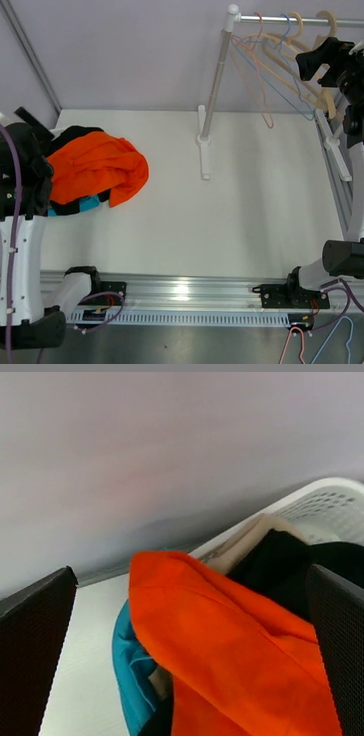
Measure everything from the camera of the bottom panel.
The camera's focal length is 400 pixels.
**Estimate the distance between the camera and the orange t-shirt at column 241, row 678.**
274 mm

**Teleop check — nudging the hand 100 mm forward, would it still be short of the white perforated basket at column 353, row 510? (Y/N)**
Y

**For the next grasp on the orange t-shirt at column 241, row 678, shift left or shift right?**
right

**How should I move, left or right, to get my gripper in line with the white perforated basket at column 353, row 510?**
right

